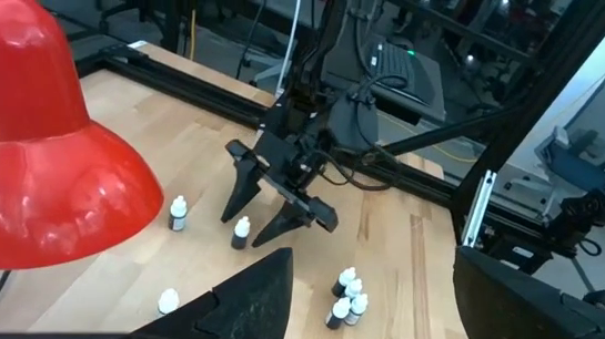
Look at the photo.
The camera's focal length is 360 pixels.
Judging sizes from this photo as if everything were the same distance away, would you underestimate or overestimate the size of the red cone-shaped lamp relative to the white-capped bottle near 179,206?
Overestimate.

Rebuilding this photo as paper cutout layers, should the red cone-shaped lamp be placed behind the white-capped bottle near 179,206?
No.

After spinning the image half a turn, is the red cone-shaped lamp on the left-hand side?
No.

